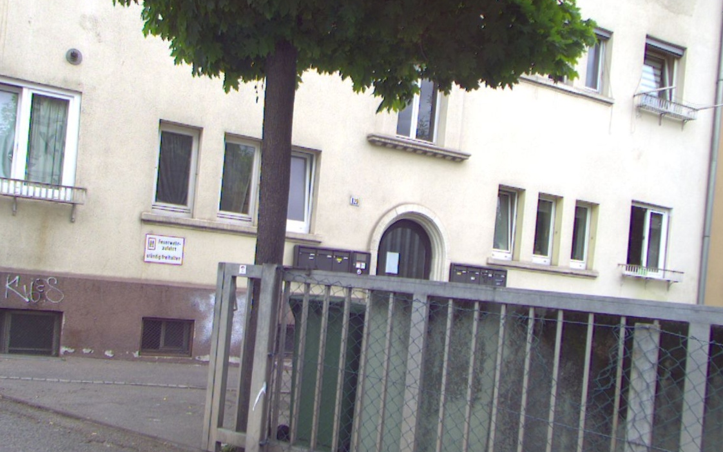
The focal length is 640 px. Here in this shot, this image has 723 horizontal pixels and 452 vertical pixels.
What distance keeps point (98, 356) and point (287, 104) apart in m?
4.68

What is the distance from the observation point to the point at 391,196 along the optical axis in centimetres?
952

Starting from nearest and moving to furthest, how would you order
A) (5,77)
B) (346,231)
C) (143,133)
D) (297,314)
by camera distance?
(297,314)
(5,77)
(143,133)
(346,231)

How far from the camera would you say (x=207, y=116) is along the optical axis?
8153 mm

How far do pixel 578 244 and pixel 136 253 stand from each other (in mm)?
8017

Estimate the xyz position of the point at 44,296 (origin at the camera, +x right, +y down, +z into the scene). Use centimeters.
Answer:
(-365, 77, 701)

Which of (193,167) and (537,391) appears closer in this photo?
(537,391)

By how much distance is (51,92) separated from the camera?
7294 millimetres

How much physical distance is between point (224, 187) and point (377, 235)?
2300mm

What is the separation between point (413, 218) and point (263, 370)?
125 inches

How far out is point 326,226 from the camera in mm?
8980

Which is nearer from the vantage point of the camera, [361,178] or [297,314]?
[297,314]

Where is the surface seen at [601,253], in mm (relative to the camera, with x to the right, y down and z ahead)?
(4221, 481, 11642)

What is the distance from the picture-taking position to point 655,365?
287cm

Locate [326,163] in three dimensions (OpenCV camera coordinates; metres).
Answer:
(-0.51, -0.84, 9.02)

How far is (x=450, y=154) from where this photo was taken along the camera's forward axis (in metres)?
9.92

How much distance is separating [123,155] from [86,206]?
75cm

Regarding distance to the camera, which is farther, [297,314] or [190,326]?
[190,326]

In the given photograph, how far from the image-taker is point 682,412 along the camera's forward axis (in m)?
3.02

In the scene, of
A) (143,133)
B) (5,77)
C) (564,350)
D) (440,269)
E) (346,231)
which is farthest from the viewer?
(440,269)

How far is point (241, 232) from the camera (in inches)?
326

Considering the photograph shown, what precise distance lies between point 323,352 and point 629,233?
9689 millimetres

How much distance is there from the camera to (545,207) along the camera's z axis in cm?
1134
